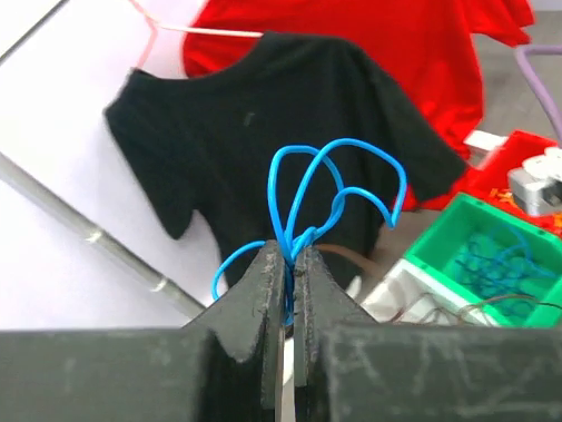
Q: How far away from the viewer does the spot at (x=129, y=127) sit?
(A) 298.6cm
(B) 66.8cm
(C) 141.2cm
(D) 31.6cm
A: (B)
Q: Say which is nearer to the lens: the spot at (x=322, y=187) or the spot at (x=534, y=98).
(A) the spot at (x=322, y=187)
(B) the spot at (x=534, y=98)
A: (A)
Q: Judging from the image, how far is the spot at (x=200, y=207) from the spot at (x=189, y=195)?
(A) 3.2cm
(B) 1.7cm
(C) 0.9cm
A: (A)
